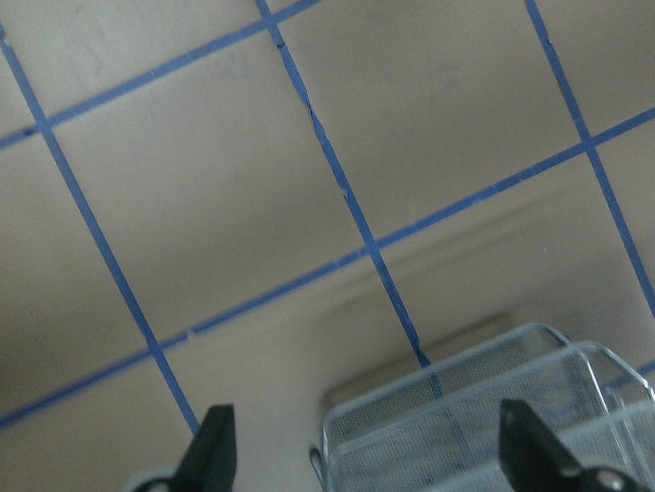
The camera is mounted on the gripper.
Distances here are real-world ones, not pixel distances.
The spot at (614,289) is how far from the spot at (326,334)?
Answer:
around 29.6 cm
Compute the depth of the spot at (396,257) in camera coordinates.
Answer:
around 47.5 cm
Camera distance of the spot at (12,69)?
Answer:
around 45.3 cm
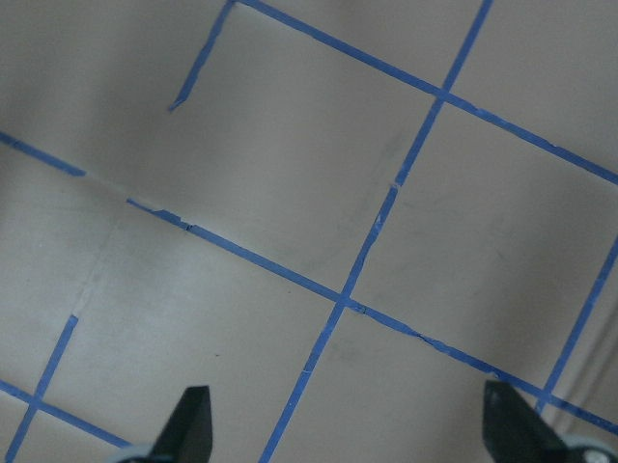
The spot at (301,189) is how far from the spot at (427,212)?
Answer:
around 13.4 cm
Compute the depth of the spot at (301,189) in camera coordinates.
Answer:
around 47.1 cm
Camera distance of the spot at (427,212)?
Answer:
around 47.1 cm
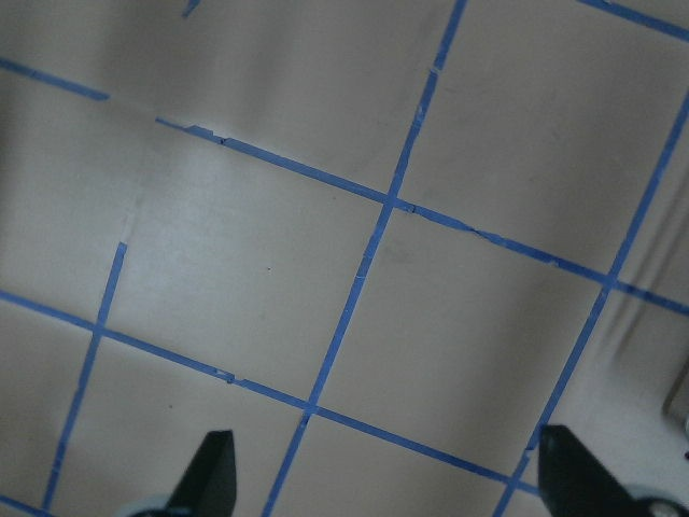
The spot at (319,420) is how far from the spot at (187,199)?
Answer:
around 27.5 cm
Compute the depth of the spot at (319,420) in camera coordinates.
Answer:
around 54.8 cm
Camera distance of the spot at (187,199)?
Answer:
around 51.8 cm
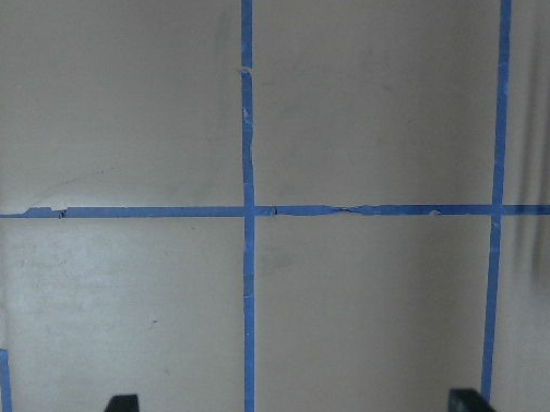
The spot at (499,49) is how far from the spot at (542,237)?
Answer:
around 18.3 cm
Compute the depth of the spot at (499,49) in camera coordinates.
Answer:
around 48.1 cm
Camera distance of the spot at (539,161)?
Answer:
around 49.3 cm
